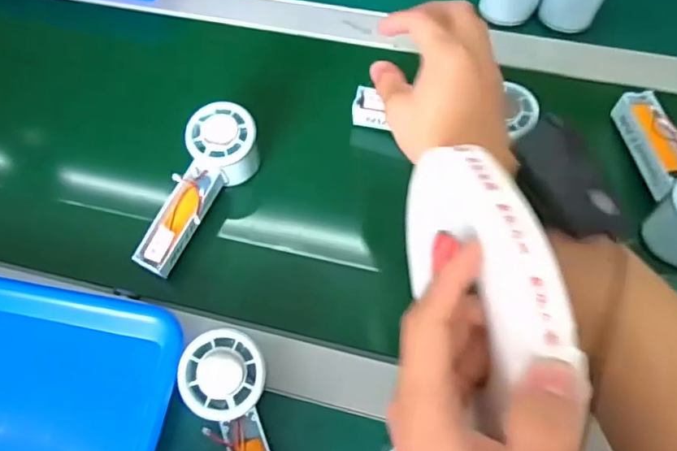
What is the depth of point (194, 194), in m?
0.437
